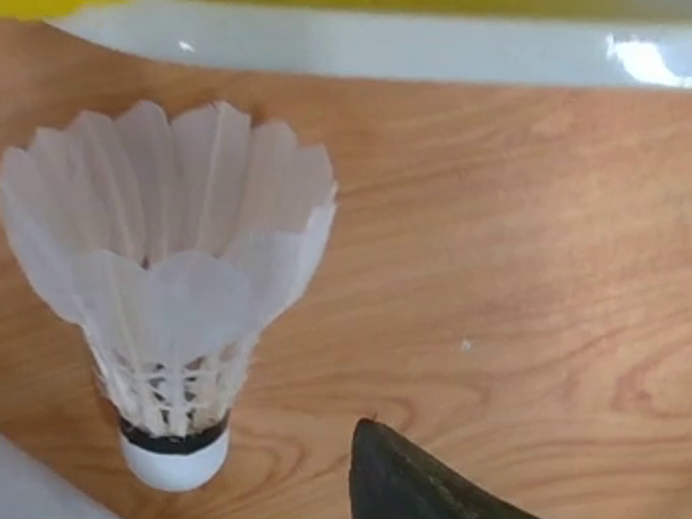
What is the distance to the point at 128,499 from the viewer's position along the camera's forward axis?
0.221m

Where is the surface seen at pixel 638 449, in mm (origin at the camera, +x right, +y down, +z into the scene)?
(71, 48, 232)

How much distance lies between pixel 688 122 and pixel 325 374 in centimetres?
9.8

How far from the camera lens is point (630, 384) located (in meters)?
0.228

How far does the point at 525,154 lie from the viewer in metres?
0.211

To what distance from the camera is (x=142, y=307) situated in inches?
6.26

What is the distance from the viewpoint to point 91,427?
21.4 centimetres

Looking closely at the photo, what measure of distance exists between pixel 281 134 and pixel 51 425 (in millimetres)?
95

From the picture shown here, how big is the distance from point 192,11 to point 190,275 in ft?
0.167

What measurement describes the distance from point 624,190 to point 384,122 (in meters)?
0.057

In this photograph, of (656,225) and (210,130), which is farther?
(656,225)

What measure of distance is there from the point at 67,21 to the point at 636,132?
140 mm

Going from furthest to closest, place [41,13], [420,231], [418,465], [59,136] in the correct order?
[420,231], [59,136], [418,465], [41,13]

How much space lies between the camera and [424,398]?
0.732 feet

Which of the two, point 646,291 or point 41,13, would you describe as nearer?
point 41,13

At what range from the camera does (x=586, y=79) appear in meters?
0.126

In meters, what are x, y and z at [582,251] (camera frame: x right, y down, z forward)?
(0.053, -0.001, 0.218)

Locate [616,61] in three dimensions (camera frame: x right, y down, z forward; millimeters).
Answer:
(34, -25, 126)

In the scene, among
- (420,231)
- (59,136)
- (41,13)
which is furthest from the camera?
(420,231)

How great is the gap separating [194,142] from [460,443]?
0.101m

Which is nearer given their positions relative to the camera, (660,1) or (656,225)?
(660,1)

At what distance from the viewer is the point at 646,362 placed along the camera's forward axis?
8.92 inches

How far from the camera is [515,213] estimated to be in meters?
0.214
